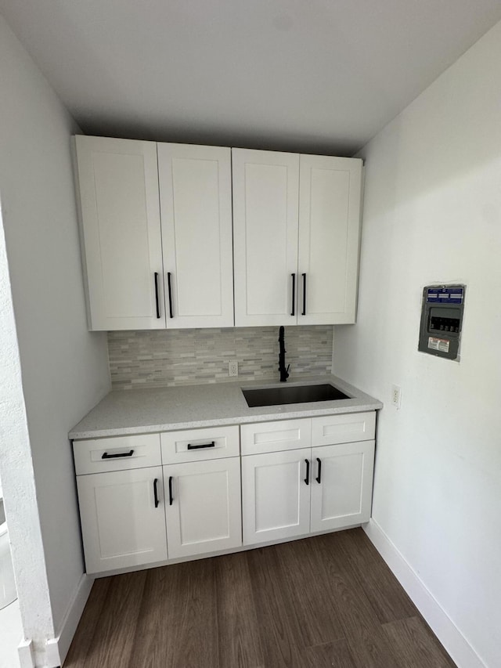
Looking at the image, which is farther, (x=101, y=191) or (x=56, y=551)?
(x=101, y=191)

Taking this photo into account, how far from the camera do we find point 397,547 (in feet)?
4.95

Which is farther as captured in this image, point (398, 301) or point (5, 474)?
point (398, 301)

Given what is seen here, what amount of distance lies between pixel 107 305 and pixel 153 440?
0.79 metres

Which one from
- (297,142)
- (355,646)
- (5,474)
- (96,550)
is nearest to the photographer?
(5,474)

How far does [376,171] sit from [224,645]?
8.26 ft

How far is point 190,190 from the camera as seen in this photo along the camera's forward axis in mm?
1534

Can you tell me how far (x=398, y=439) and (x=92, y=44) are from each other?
223 cm

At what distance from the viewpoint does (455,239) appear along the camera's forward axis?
1130 millimetres

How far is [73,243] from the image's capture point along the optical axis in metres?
1.41

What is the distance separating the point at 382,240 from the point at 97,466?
1.96 metres

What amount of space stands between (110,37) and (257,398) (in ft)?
6.23

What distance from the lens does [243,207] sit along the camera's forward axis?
1.60 m

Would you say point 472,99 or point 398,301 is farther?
point 398,301

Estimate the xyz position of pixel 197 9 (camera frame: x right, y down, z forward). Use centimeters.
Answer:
(-17, -107, 90)

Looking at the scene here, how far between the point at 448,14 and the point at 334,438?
1.84 m

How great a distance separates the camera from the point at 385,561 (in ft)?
5.13

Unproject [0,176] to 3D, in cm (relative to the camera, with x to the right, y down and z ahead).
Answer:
(-82, -52, 90)

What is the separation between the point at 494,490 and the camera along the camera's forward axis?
0.98 m

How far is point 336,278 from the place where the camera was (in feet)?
5.83

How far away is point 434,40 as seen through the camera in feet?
3.33

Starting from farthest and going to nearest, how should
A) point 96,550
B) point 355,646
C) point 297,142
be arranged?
point 297,142
point 96,550
point 355,646

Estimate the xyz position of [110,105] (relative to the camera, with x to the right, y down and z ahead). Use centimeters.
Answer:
(-69, -113, 134)
